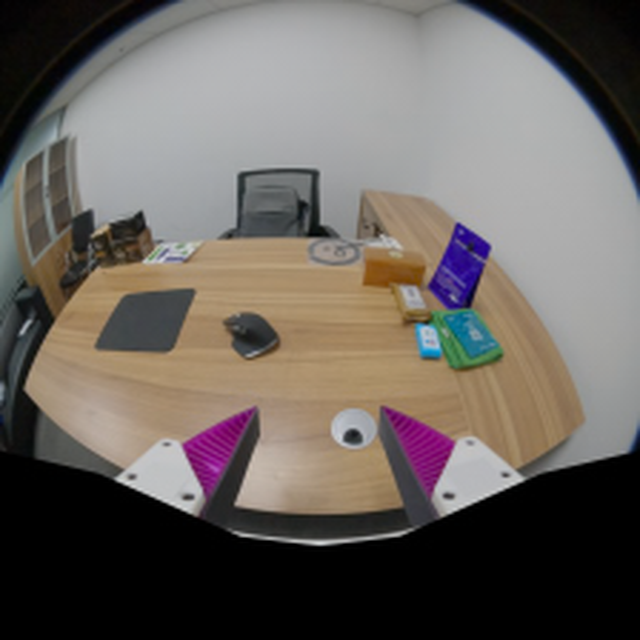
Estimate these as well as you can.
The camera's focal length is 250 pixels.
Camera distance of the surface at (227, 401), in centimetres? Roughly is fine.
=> Around 37cm
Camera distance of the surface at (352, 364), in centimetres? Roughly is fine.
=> Around 44cm
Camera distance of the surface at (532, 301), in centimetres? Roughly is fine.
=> Around 65cm
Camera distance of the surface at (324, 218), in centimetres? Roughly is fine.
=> Around 185cm
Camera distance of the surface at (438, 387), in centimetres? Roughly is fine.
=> Around 41cm
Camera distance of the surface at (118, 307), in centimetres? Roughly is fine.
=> Around 51cm
